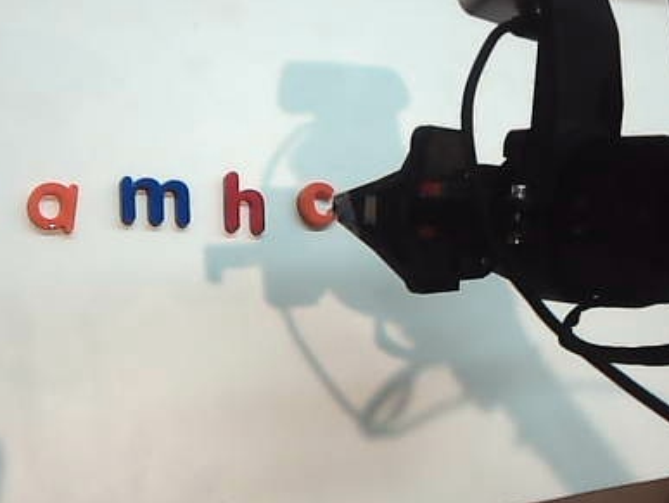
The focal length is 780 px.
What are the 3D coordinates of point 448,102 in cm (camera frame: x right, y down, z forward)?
(7.0, -9.1, 48.6)

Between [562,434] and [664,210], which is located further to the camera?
[562,434]

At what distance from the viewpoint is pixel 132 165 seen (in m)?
0.395

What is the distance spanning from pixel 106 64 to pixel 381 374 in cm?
21.3

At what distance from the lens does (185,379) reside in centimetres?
38.1

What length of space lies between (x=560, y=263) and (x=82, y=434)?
22.6 cm

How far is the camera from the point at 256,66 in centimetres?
43.7

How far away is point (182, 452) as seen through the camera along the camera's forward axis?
1.221 feet

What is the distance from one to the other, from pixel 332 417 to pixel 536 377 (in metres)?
0.137

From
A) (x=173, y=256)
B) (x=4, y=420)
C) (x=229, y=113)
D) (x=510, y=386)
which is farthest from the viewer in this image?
(x=510, y=386)

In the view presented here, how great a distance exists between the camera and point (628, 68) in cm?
55.7

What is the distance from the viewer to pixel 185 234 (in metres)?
0.398

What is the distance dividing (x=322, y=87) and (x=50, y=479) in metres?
0.251

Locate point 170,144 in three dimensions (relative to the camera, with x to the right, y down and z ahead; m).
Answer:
(-0.084, -0.054, 0.406)

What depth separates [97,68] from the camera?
40.0 cm

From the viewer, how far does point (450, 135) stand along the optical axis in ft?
0.922

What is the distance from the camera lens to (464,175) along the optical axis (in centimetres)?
27.7

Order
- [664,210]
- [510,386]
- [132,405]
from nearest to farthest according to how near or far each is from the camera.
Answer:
1. [664,210]
2. [132,405]
3. [510,386]

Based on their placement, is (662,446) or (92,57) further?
(662,446)

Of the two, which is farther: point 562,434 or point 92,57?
point 562,434

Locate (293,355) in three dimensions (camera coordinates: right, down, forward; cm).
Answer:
(-2.2, 5.4, 40.6)

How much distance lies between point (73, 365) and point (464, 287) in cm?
22.2

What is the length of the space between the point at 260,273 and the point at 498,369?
155mm
